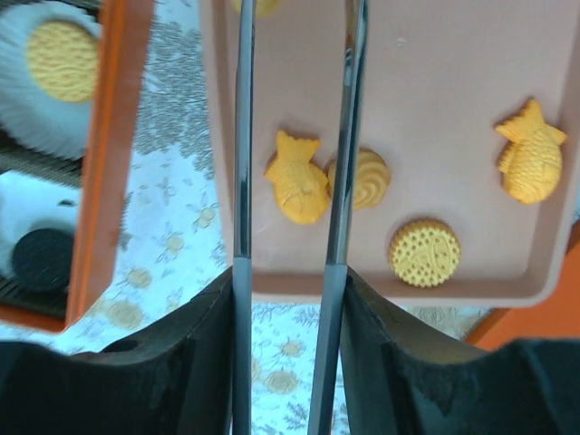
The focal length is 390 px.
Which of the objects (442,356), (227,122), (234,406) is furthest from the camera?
(227,122)

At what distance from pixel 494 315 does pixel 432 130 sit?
165mm

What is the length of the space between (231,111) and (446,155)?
0.466 ft

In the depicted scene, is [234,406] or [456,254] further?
[456,254]

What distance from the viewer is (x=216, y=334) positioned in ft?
0.292

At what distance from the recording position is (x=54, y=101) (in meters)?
0.260

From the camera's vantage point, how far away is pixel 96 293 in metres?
0.287

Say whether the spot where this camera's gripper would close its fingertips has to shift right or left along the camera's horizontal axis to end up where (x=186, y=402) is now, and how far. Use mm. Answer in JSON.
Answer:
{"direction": "left", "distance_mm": 17}

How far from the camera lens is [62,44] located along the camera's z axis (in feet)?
0.782

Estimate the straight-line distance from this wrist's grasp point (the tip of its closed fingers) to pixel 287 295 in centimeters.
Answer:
12.9

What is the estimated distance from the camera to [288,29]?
0.234m

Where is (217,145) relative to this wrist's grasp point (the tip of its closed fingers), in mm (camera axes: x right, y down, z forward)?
(-44, -64, 90)

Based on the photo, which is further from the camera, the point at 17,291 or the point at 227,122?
the point at 17,291

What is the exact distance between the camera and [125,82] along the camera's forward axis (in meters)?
0.232

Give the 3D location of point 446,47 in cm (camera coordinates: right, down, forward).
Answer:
(9.4, -10.2, 23.5)

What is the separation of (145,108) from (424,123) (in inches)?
7.33

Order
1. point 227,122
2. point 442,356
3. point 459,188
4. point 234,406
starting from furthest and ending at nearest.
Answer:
point 459,188 > point 227,122 > point 234,406 > point 442,356

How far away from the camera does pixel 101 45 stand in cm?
20.2

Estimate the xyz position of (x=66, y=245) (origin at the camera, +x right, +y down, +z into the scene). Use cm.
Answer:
(-16.2, 2.0, 28.3)

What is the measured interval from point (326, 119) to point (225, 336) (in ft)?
0.598

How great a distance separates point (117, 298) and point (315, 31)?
0.829 feet

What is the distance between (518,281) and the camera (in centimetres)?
28.2

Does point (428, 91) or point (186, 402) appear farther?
point (428, 91)

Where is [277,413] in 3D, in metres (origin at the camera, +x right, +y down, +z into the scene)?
(-0.011, 0.182, 0.359)

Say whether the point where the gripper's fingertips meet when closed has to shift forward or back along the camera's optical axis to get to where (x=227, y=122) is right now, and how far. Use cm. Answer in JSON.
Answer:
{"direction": "forward", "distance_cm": 9.4}

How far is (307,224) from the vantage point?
276 mm

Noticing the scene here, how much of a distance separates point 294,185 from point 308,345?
0.155 m
